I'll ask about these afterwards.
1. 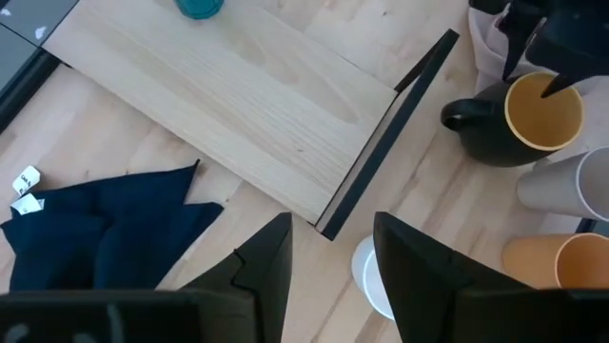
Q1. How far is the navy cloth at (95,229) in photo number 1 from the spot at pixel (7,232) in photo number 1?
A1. around 4.0 in

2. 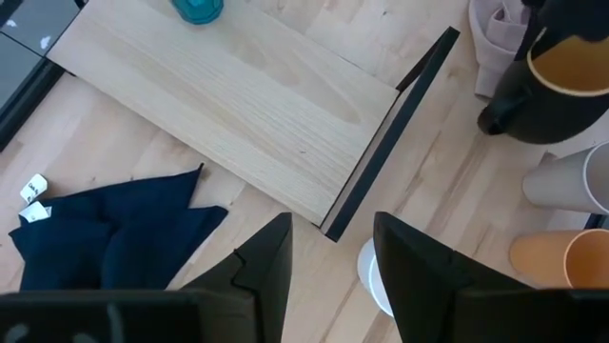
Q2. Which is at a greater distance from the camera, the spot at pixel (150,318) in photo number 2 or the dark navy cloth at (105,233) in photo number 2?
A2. the dark navy cloth at (105,233) in photo number 2

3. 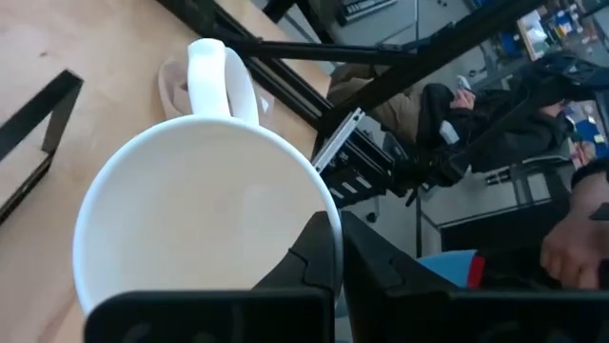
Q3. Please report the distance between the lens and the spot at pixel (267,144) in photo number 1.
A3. around 14.7 in

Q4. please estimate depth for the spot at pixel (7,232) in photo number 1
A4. around 14.2 in

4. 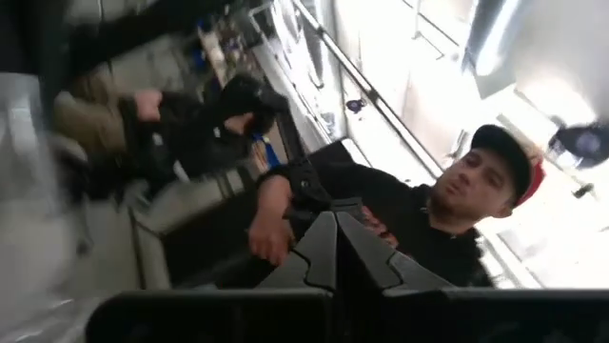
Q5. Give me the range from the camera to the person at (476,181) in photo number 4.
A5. around 26.9 in

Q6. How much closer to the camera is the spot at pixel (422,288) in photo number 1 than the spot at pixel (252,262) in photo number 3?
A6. 2.3 in

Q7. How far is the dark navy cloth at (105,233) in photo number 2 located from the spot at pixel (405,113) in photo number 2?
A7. around 14.5 in

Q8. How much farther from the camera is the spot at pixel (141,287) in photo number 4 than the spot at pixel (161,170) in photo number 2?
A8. 61.3 in

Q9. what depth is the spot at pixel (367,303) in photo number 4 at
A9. around 2.7 in

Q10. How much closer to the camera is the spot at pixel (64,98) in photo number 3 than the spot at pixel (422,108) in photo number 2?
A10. 9.8 in

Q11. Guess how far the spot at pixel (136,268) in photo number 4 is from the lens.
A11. around 79.5 in

